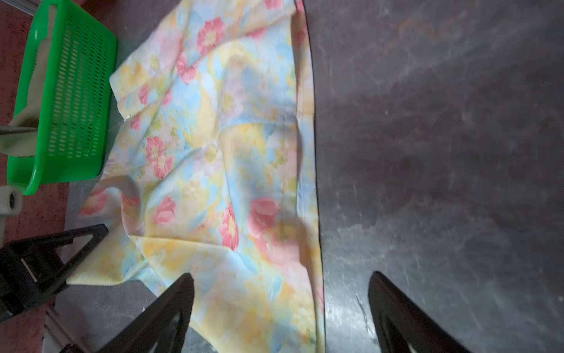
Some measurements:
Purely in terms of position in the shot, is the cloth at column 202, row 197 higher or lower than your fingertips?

Higher.

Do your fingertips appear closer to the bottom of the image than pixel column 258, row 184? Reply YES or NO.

YES.

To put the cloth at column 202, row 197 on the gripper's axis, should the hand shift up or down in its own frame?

Down.

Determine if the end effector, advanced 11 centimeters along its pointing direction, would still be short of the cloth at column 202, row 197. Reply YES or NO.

YES.

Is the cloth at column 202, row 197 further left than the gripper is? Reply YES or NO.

YES.

